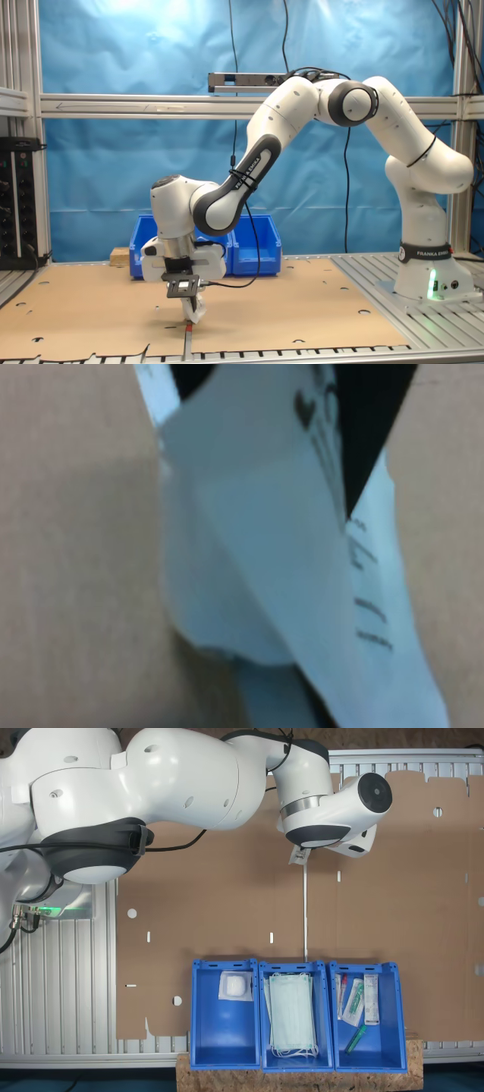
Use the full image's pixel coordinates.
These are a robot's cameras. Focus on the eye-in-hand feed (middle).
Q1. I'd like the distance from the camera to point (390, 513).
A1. 5.4 inches

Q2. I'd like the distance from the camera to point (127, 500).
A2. 5.3 inches

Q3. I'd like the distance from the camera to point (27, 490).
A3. 5.3 inches

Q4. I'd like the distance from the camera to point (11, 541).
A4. 5.0 inches

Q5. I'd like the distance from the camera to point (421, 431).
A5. 6.2 inches

